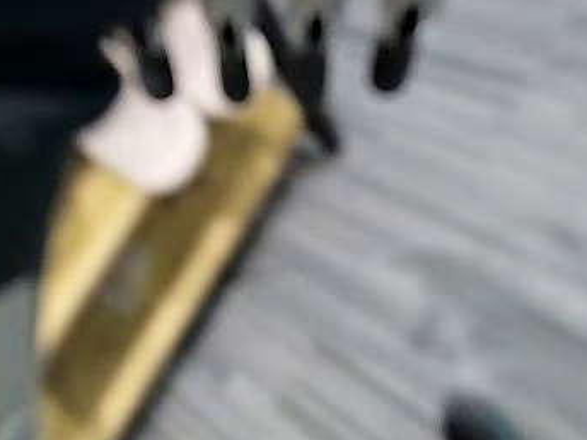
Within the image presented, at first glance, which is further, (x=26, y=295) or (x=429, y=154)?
(x=429, y=154)

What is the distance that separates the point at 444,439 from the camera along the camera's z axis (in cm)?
70.0

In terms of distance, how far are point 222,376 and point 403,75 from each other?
2.426ft

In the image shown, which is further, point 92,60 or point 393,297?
point 393,297

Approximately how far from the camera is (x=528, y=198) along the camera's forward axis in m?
0.747

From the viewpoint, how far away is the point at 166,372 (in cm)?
87.9

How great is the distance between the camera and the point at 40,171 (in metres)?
0.114

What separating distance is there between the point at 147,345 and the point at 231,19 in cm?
73.5

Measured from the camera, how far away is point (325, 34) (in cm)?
19.5

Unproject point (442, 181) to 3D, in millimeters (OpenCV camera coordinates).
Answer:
(220, -57, 796)

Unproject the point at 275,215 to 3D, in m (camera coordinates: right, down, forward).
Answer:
(-0.030, -0.008, 0.882)

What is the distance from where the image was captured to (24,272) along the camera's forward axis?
144 mm

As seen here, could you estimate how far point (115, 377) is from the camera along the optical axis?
820 mm

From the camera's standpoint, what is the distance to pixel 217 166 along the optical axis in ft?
2.841

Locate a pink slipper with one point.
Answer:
(166, 115)

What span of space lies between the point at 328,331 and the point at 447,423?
0.642 ft

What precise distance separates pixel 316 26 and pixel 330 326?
2.137 feet
